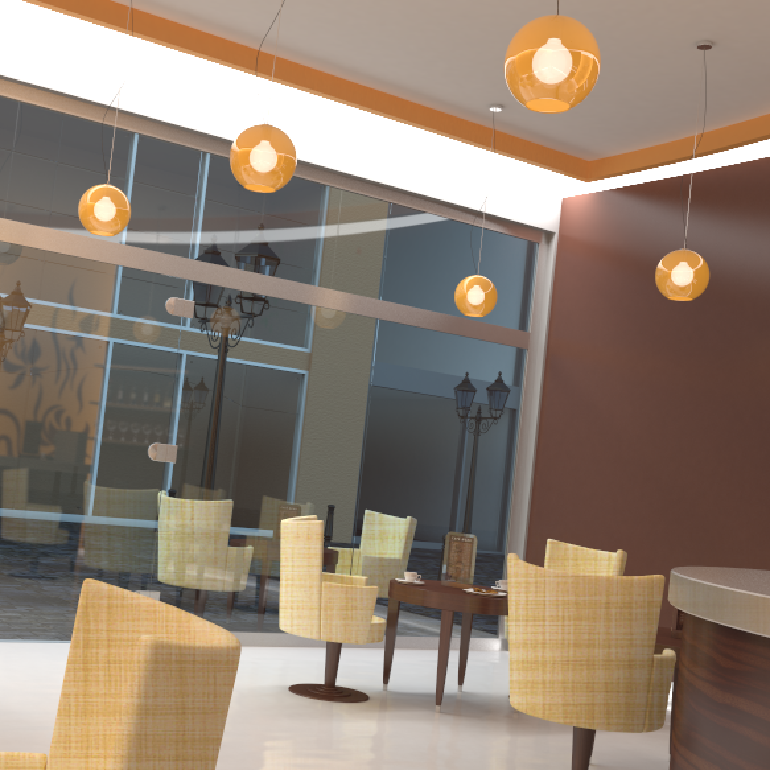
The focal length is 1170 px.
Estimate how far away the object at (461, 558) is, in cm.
716.6
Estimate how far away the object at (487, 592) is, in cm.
690.3
